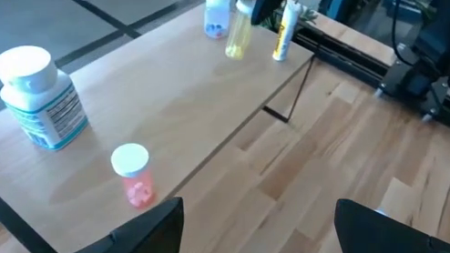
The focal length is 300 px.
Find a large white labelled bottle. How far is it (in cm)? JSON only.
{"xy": [39, 96], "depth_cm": 23.5}
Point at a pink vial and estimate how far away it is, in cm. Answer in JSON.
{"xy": [130, 157], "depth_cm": 21.3}
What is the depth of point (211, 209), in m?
0.428
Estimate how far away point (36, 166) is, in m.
0.268
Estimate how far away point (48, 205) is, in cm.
25.0
